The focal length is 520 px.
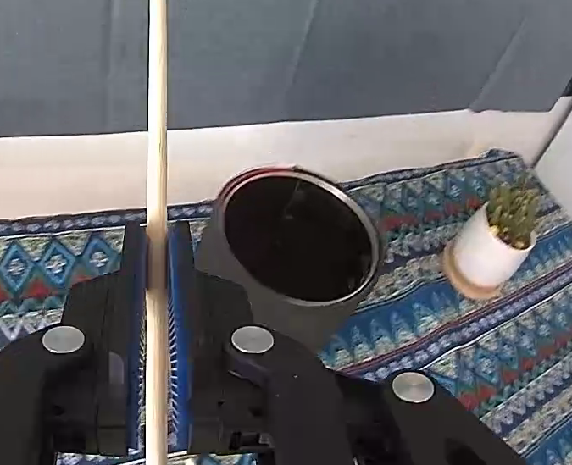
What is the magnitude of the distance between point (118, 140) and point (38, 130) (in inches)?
3.40

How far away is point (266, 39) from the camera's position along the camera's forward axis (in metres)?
0.492

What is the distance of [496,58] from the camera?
26.77 inches

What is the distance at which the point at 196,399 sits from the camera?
7.8 cm

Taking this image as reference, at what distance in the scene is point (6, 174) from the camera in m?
0.489

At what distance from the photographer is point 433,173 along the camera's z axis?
0.640m

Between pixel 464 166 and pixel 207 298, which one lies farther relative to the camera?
pixel 464 166

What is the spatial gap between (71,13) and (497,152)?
610 mm

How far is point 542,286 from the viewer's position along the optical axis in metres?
0.584

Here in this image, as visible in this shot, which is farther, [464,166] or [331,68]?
[464,166]

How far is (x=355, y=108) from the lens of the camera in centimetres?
63.7

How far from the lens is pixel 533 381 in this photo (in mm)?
494

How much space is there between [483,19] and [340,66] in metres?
0.219

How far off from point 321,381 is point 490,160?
0.698 metres

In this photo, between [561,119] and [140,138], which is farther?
[561,119]

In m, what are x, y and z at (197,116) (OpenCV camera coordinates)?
(-0.094, -0.124, 0.545)

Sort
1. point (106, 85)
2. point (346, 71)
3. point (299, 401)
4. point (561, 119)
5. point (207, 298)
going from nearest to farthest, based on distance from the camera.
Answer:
point (299, 401) < point (207, 298) < point (106, 85) < point (346, 71) < point (561, 119)

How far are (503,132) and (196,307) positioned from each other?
2.834ft

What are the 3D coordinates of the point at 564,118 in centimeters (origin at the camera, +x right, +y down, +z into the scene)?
(56.8, -18.4, 92.1)

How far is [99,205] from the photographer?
557 mm

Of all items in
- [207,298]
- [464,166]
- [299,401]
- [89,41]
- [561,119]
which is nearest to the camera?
[299,401]

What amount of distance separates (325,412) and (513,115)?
0.869 meters

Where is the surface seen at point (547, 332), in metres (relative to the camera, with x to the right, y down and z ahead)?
(0.302, 0.128, 0.541)
